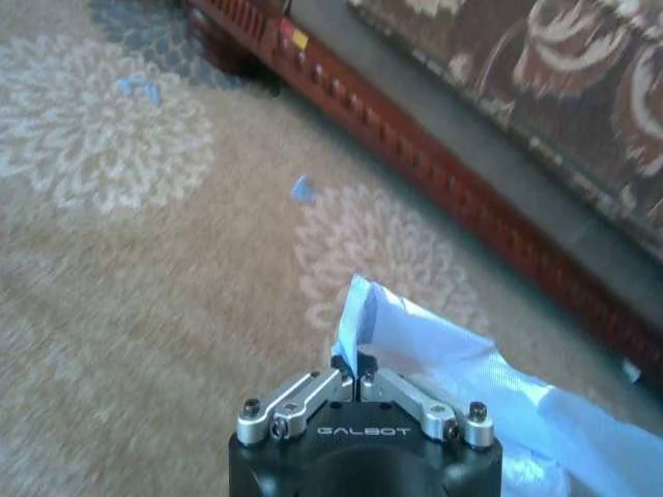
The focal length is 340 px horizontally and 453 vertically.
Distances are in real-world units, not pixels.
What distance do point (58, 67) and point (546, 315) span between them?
3.587ft

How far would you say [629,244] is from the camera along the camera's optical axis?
657 mm

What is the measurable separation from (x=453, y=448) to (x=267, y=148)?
2.063 feet

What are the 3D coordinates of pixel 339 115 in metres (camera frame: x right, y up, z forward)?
(0.006, 0.212, 0.697)

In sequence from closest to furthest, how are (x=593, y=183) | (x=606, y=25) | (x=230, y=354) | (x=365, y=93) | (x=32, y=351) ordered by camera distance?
(x=32, y=351) < (x=230, y=354) < (x=606, y=25) < (x=593, y=183) < (x=365, y=93)

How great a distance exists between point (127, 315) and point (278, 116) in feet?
1.571

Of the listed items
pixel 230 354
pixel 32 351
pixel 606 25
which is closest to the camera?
pixel 32 351

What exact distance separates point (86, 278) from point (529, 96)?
25.34 inches

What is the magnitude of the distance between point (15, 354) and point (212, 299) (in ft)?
0.648

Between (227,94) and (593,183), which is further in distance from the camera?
(227,94)

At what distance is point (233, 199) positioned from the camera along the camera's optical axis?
57.0cm

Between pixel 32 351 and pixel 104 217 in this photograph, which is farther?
pixel 104 217

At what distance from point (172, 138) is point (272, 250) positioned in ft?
0.749

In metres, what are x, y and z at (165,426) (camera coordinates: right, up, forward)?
(-0.183, -0.139, 0.357)

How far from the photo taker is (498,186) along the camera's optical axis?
0.685m

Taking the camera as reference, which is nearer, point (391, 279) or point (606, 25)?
point (606, 25)

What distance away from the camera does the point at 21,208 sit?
0.399m

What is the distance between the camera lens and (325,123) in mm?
846

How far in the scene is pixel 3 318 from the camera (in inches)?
13.27

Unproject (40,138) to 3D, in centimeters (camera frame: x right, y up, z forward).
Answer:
(-40.3, 11.7, 45.6)

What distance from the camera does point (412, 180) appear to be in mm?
718

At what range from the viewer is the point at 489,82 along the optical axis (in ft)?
1.735

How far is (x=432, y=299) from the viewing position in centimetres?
68.3
